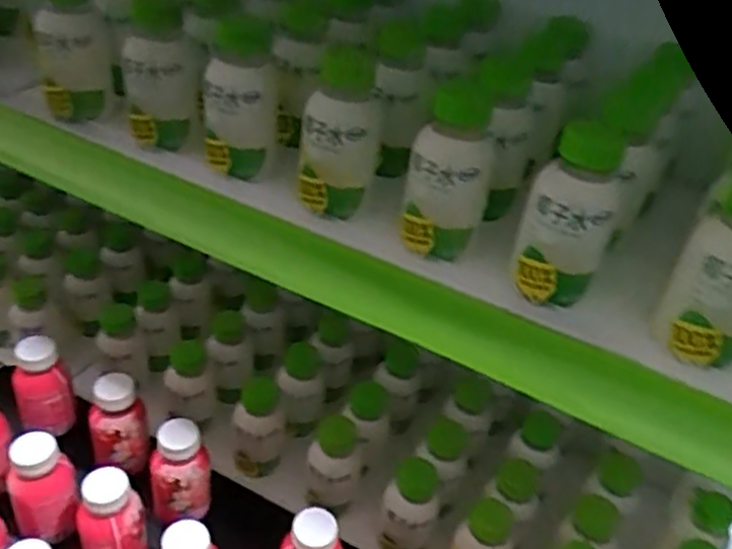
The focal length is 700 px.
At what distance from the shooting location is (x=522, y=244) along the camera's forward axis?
19.47 inches

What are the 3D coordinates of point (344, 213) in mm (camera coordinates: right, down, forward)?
(-18, -50, 562)

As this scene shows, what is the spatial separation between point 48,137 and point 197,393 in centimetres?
33.9

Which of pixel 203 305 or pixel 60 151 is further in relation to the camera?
pixel 203 305

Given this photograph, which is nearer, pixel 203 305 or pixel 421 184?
pixel 421 184

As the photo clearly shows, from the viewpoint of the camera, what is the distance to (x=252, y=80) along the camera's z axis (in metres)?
0.570

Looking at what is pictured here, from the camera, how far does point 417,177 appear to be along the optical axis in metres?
0.503

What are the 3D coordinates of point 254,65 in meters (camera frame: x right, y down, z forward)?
(-0.092, -0.173, 0.575)

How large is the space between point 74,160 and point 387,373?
0.466 m

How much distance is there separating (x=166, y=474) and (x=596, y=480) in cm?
45.7

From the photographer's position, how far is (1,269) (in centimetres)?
95.8

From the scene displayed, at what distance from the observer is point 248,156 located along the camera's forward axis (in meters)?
0.597

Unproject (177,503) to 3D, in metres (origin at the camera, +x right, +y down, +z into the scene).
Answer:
(-0.192, 0.235, 0.713)

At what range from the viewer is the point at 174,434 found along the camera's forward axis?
0.691 meters

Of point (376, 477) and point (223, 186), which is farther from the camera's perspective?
point (376, 477)

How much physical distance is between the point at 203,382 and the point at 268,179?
12.44 inches

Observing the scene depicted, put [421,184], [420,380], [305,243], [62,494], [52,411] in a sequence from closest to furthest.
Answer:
1. [421,184]
2. [305,243]
3. [62,494]
4. [52,411]
5. [420,380]

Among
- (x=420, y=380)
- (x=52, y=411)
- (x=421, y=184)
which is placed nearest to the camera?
(x=421, y=184)

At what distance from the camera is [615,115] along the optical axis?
57.7 centimetres

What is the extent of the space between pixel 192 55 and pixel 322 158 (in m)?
0.174

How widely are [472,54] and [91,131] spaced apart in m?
0.367

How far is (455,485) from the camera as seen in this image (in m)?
0.793

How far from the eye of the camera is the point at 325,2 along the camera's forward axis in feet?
2.421
